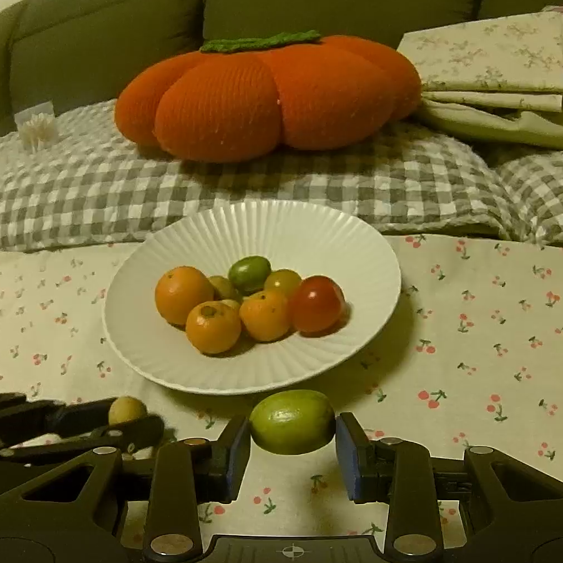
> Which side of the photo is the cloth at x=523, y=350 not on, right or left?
Left
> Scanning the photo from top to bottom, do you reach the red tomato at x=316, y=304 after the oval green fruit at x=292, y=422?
No
